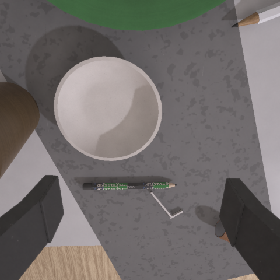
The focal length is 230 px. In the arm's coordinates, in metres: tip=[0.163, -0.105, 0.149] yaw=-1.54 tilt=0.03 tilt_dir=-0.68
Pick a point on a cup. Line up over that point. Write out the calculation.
Cup: pixel (3, 126)
Where the gripper would land: (140, 111)
Error right in the image: about -0.090 m
Error up in the image: about 0.009 m (as if seen from straight overhead; perspective puts the point's pixel below the landing spot)
Image right, in the arm's axes = (cos(yaw), sin(yaw)) = (cos(-1.54), sin(-1.54)) = (0.031, -1.000)
Image up, in the arm's axes = (-sin(yaw), cos(yaw)) = (1.000, 0.031)
Move = error right * image right + error up * image up = -0.090 * (0.031, -1.000) + 0.009 * (1.000, 0.031) = (0.006, 0.090) m
Goal = tip + move = (0.163, -0.105) + (0.006, 0.090) = (0.169, -0.015) m
Length of the move = sqrt(0.006^2 + 0.090^2) = 0.090 m
Lined up already (within 0.02 m)? 0.090 >= 0.02, so no
